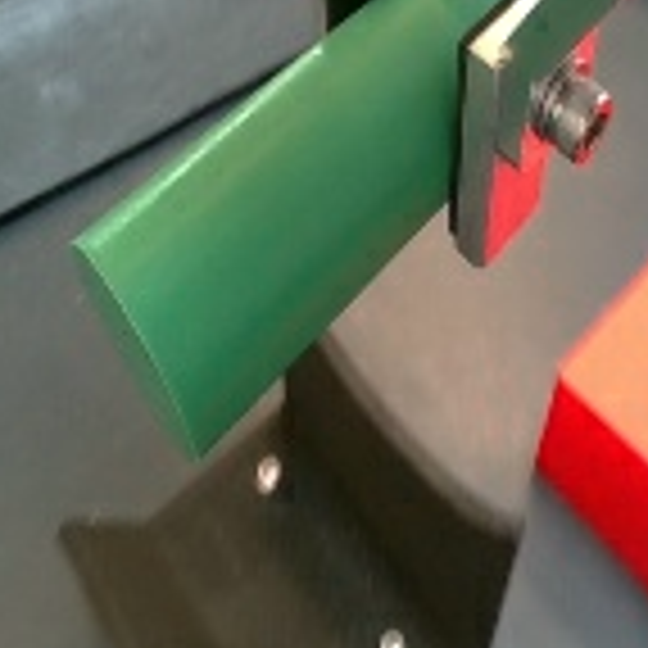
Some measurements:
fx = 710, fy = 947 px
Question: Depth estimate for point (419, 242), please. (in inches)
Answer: roughly 15.2 inches

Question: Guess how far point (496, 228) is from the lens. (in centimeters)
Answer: roughly 14.3 centimeters

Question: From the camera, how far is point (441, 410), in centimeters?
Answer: roughly 32.8 centimeters

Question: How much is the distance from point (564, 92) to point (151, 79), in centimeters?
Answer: roughly 34.3 centimeters

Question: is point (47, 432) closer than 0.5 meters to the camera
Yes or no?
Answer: yes

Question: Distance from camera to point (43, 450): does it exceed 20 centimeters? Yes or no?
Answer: yes

